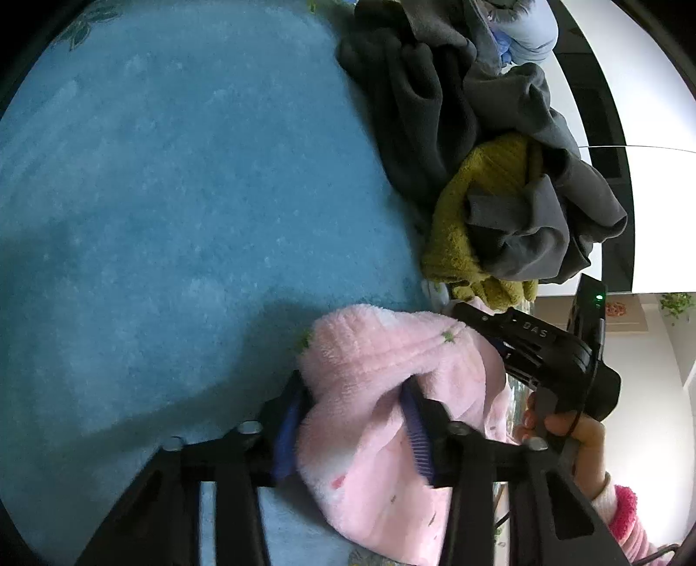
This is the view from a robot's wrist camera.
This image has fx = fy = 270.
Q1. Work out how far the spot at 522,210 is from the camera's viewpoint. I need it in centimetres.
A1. It's about 17.7 centimetres away.

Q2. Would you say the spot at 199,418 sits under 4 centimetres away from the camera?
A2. nope

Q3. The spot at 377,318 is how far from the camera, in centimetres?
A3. 12.4 centimetres from the camera.

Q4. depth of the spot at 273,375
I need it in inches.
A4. Roughly 4.8 inches from the viewpoint.

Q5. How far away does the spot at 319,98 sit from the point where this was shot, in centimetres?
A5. Around 15.1 centimetres.

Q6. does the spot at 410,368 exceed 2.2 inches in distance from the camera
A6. yep

